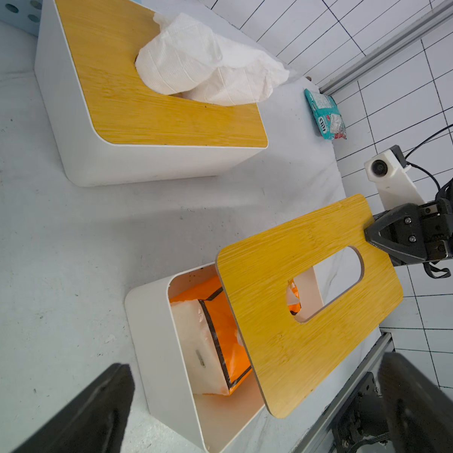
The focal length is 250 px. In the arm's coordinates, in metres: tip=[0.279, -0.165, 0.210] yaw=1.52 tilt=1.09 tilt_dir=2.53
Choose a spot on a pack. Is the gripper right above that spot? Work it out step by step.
Pack: at (221, 314)
Spot straight below the gripper: (83, 351)
Error right in the image ~ 0.085 m
Error up in the image ~ 0.029 m
Image right, in the arm's axes = (cos(yaw), sin(yaw)) = (cos(1.52), sin(1.52)) = (0.051, 0.999)
Image up, in the arm's axes = (-sin(yaw), cos(yaw)) = (-0.999, 0.051)
Move = error right * image right + error up * image up = 0.085 * (0.051, 0.999) + 0.029 * (-0.999, 0.051) = (-0.025, 0.086) m
Target = tip + move = (0.279, -0.165) + (-0.025, 0.086) = (0.254, -0.079) m
Length of the move = sqrt((-0.025)**2 + 0.086**2) = 0.090 m
Lined up (within 0.02 m)? 0.090 >= 0.02, so no
